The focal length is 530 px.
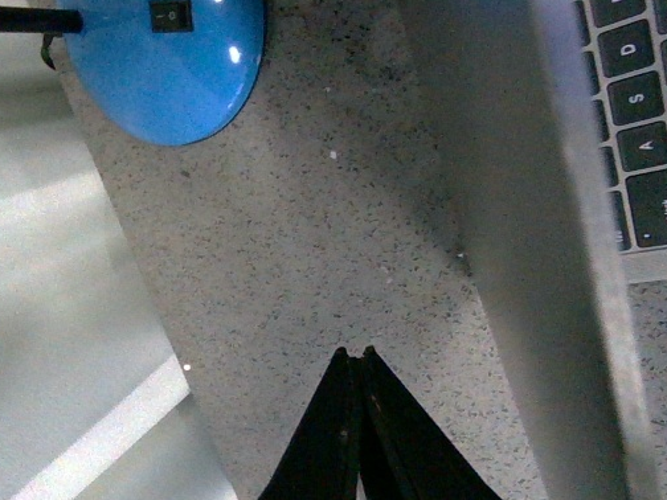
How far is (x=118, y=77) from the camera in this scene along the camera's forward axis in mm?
283

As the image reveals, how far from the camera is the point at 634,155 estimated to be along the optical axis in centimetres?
21.2

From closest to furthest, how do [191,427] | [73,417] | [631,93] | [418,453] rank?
[418,453], [631,93], [73,417], [191,427]

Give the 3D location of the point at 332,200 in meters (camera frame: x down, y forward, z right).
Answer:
(-0.026, 0.281, -0.001)

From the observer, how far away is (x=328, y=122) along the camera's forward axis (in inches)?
10.49

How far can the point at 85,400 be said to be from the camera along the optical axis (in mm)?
319

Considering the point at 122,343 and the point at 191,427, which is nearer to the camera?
the point at 122,343

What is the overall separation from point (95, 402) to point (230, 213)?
148mm

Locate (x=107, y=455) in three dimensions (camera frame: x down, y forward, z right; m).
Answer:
(0.131, 0.325, -0.143)

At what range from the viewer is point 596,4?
0.20 meters

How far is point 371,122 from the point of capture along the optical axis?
0.26 meters

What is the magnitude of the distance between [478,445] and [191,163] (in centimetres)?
23.2

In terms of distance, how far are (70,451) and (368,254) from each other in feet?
0.68

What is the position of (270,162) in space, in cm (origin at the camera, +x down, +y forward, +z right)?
(-4.8, 28.9, -3.5)

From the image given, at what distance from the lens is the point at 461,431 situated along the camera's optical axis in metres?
0.30

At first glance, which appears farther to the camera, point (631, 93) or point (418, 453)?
point (631, 93)

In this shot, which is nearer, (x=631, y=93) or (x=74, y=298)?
(x=631, y=93)

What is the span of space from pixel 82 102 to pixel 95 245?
99 mm

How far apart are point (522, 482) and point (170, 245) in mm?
255

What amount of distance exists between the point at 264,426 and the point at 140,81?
242 mm

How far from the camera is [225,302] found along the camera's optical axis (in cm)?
34.3

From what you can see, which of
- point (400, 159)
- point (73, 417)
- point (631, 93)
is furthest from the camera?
point (73, 417)

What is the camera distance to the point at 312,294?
30.9 centimetres
